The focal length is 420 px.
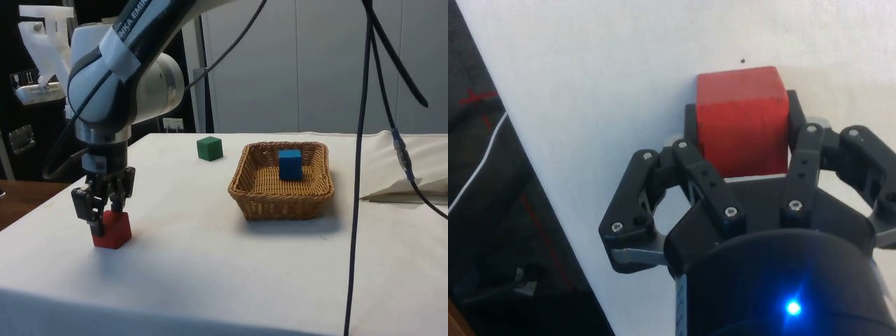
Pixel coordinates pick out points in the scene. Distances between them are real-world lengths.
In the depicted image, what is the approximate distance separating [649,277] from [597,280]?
0.048 m

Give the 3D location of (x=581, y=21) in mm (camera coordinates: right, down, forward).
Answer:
(-56, -94, 261)

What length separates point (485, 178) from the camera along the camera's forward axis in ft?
4.372

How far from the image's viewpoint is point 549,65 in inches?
10.95

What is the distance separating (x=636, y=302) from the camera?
0.394 m

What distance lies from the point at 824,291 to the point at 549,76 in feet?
0.764

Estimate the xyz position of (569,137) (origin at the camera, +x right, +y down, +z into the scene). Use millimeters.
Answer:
(-75, -27, 306)

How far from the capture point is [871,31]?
0.249 metres

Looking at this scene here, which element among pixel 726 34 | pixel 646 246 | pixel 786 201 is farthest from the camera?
pixel 726 34

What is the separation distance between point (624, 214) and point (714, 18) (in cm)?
14.6

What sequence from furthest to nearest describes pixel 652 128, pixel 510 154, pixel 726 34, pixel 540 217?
pixel 540 217 → pixel 510 154 → pixel 652 128 → pixel 726 34

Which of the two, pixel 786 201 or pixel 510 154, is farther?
pixel 510 154

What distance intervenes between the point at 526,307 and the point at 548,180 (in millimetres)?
1454

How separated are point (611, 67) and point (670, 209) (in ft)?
0.388

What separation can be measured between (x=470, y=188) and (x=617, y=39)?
125.9 centimetres

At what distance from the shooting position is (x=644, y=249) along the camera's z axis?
0.158 metres

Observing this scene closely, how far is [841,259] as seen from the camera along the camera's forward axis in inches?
4.49

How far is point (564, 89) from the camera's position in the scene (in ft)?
0.938

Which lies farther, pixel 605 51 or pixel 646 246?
pixel 605 51

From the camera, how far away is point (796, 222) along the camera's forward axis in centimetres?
13.3

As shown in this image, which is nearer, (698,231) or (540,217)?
(698,231)

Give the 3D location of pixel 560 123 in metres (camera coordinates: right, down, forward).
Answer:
(-0.080, -0.036, 0.301)

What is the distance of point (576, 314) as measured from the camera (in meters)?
1.566
